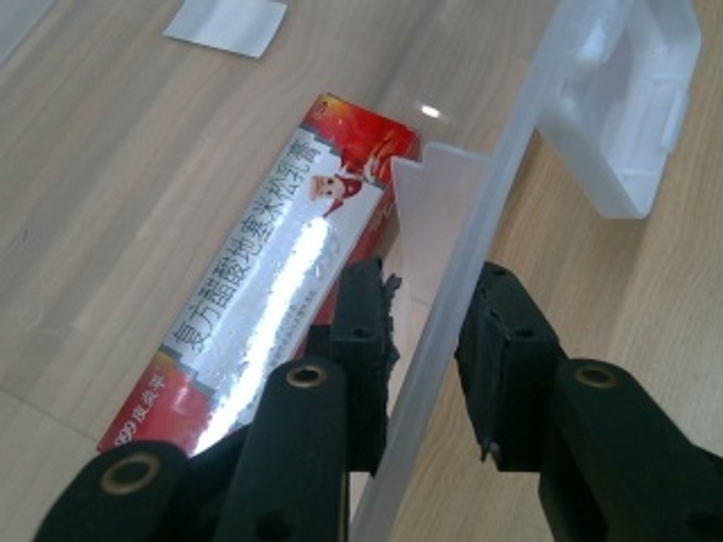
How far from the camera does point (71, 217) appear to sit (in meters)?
0.207

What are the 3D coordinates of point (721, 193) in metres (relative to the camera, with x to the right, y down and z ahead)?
(0.141, -0.031, 0.187)

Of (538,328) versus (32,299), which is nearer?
(538,328)

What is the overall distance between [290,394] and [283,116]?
0.563 ft

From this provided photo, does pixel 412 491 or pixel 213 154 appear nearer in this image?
pixel 412 491

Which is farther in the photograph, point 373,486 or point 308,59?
point 308,59

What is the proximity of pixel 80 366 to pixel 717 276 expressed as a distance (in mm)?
239

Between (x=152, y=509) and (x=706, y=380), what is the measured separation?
18.1 cm

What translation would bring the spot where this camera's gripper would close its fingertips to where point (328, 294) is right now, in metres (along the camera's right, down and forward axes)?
(-0.023, 0.000, 0.043)

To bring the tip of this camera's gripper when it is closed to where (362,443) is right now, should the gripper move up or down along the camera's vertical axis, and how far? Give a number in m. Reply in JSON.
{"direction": "down", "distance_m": 0.021}

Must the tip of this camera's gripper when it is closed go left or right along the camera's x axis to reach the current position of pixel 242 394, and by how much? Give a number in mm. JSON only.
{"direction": "left", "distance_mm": 48}

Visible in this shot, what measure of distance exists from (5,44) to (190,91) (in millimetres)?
103

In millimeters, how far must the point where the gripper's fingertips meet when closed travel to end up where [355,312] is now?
30

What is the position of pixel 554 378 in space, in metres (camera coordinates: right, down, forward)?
(0.029, 0.016, 0.072)

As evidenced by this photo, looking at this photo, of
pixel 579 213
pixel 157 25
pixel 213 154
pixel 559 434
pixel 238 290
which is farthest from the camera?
pixel 157 25

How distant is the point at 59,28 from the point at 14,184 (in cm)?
8.7

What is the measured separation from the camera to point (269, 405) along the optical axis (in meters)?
0.067

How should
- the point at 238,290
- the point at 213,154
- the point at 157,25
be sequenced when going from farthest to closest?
the point at 157,25 → the point at 213,154 → the point at 238,290

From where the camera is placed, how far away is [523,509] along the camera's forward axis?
6.19 inches

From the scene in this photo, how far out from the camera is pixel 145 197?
207 mm

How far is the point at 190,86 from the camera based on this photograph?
0.738 ft

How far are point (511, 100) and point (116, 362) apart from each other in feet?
0.628

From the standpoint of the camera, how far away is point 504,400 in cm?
7.7

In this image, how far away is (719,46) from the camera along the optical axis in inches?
8.27

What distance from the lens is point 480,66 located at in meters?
0.217

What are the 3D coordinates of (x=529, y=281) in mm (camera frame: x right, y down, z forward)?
(63, 4, 183)

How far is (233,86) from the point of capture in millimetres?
223
